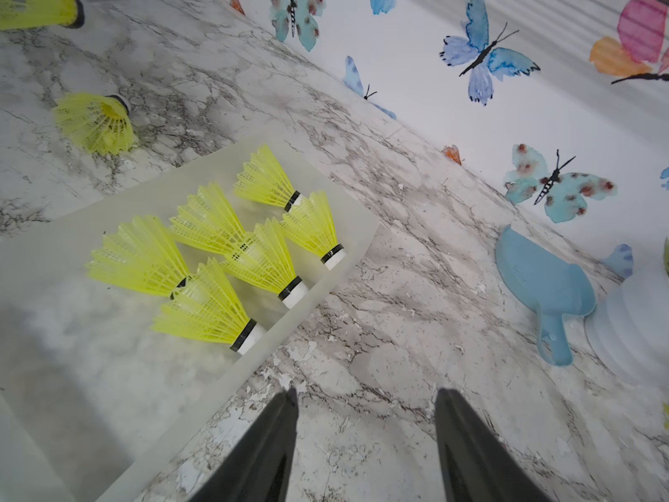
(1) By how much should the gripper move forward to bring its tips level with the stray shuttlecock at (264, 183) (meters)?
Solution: 0.225 m
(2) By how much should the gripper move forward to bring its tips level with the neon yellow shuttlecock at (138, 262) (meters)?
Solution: 0.116 m
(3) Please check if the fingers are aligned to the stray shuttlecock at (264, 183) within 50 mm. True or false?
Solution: false
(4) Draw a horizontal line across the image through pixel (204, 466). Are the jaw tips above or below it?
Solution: above
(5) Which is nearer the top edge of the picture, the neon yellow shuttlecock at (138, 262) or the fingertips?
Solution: the neon yellow shuttlecock at (138, 262)
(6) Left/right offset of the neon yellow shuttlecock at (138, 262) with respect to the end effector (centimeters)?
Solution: 16.4 cm to the left
